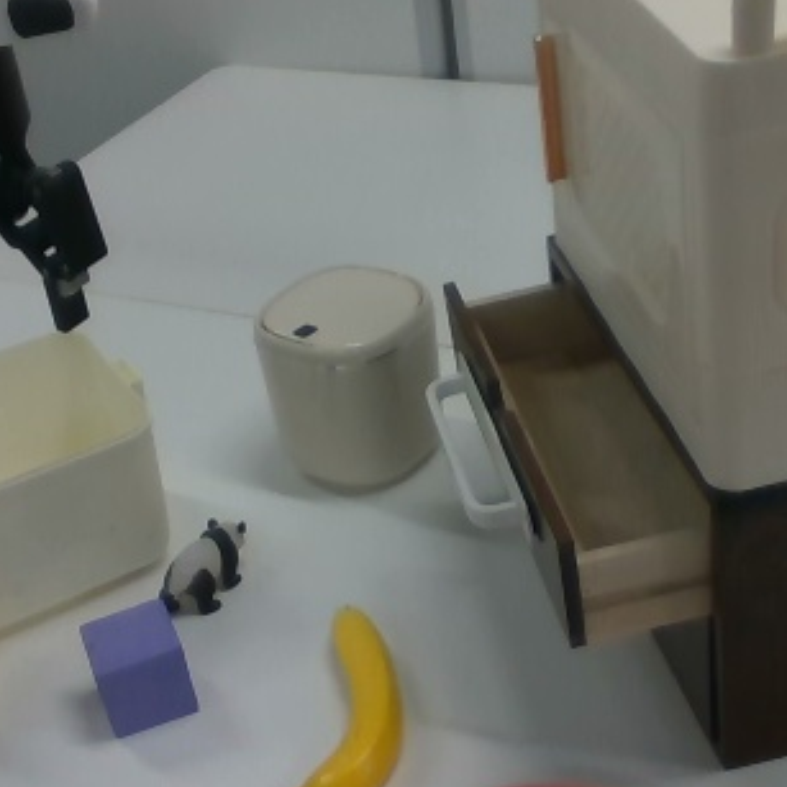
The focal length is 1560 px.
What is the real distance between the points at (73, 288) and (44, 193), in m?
0.07
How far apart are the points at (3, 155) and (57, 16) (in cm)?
8.4
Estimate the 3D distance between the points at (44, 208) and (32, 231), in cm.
3.2
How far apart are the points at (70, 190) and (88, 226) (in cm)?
2.4
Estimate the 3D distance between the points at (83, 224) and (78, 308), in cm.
5.7
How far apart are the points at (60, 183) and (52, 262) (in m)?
0.05
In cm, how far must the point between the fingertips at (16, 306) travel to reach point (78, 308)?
5.6
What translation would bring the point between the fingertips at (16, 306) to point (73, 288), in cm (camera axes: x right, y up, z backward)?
4.3, 0.7, 4.3
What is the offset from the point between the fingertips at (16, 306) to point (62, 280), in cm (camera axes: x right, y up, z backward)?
3.9, 1.0, 5.3
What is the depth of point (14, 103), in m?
0.84
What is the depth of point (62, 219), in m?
0.85
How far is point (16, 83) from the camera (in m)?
0.84
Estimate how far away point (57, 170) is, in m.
0.84
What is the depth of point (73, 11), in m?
0.81
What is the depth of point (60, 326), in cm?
90.1
